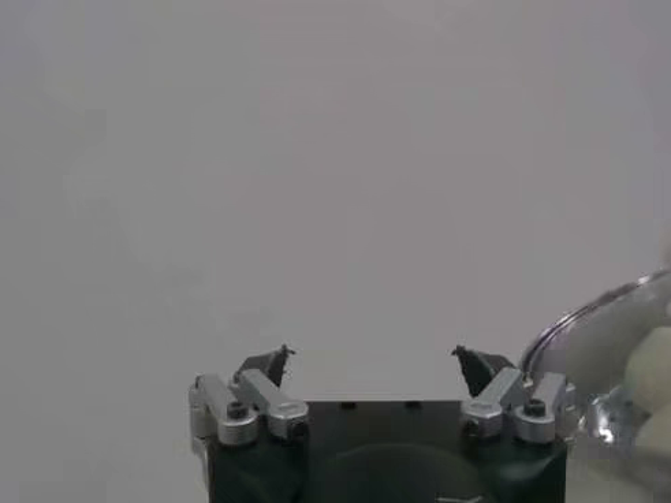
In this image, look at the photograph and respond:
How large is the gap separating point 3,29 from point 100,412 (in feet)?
1.392

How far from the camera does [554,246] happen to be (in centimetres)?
58.3

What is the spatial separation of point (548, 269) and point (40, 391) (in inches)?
25.04

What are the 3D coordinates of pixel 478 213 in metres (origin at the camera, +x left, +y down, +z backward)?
(-0.182, -0.047, -0.567)

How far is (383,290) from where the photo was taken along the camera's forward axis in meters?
0.547

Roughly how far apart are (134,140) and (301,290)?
0.816 feet

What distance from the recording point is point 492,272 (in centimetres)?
57.4

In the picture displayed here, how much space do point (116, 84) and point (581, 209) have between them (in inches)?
22.80

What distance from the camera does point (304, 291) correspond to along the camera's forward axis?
1.761ft

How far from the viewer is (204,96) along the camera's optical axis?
0.502 m

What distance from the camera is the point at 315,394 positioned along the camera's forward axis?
1.808ft

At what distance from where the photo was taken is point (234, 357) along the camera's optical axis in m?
0.536

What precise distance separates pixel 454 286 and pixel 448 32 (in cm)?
30.2

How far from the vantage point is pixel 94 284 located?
0.512m

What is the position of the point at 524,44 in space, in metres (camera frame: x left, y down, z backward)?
(-0.226, -0.248, -0.535)

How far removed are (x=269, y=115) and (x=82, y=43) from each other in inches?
8.13

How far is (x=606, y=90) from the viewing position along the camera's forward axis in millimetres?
566

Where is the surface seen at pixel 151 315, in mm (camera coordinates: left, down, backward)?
(212, 73, -522)
